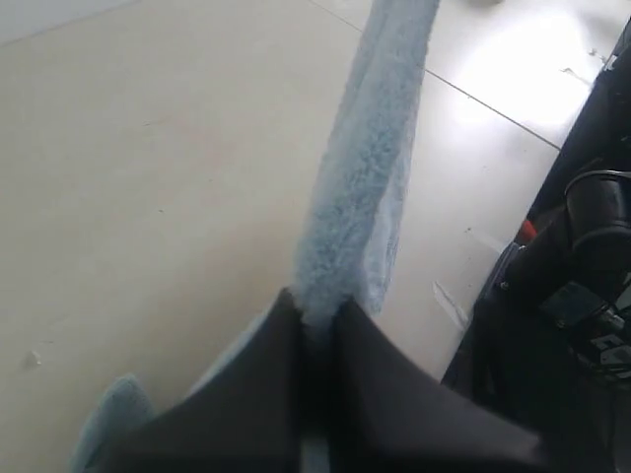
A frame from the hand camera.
quick check: the spot at (132, 421) or the spot at (301, 29) closer to cam?
spot at (132, 421)
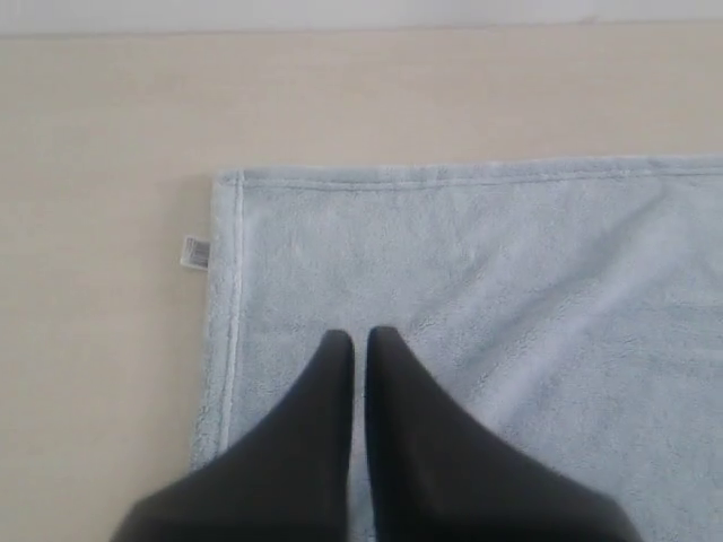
quick check: the spot at (286, 111) or the spot at (534, 396) closer to cam?
spot at (534, 396)
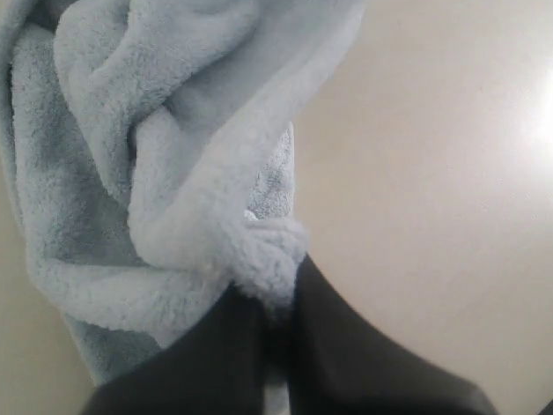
quick check: the spot at (335, 200) or the spot at (390, 92) closer to cam?
spot at (335, 200)
